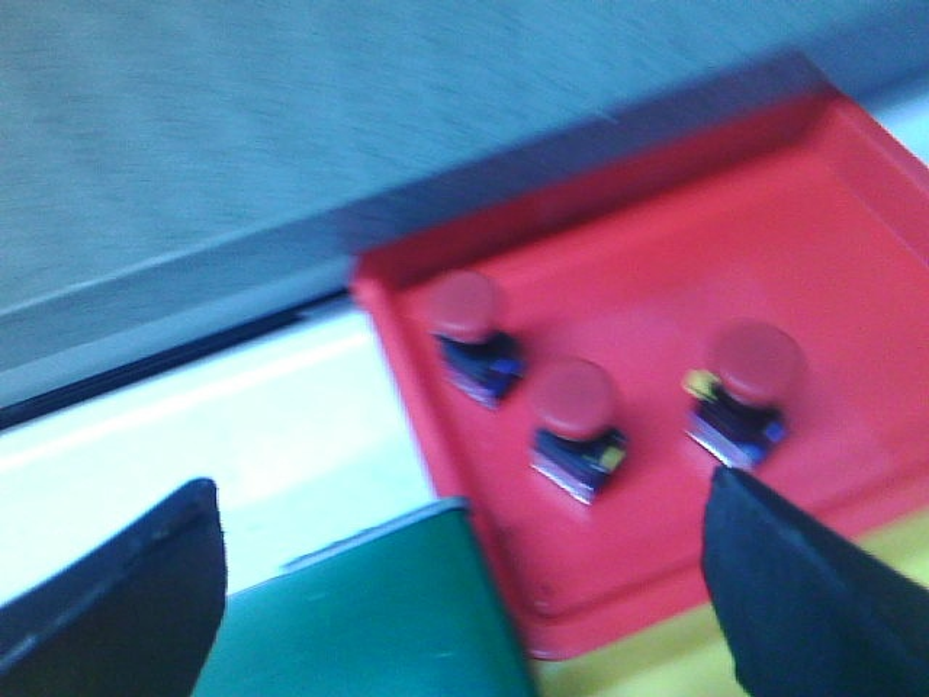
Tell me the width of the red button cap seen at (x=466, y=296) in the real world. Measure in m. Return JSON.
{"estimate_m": 0.034}
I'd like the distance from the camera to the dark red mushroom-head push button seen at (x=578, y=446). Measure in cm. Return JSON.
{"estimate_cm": 32.7}
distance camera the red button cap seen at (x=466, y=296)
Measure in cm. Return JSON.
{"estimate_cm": 34.4}
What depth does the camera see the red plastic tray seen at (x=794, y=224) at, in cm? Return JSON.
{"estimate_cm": 43.7}
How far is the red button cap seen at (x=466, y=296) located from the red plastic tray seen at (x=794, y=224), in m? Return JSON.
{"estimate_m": 0.226}
